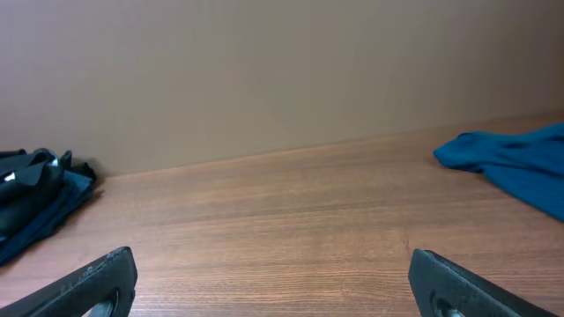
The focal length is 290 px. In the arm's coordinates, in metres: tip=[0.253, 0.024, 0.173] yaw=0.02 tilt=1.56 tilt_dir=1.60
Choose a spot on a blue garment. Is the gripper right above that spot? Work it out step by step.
Blue garment: at (516, 163)
Spot straight below the gripper: below the picture
Error right in the picture ≈ 0.300 m
Error up in the picture ≈ 0.287 m
Picture right, in the arm's axes = (cos(yaw), sin(yaw)) = (cos(0.02), sin(0.02)) = (1.000, 0.020)
Picture up, in the arm's axes = (-sin(yaw), cos(yaw)) = (-0.020, 1.000)
Move = error right * picture right + error up * picture up = 0.300 * (1.000, 0.020) + 0.287 * (-0.020, 1.000) = (0.294, 0.293) m
Goal = tip + move = (0.253, 0.024) + (0.294, 0.293) = (0.547, 0.317) m
Distance to move = sqrt(0.294^2 + 0.293^2) = 0.415 m
Lined up (within 0.02 m)? 0.415 >= 0.02, so no
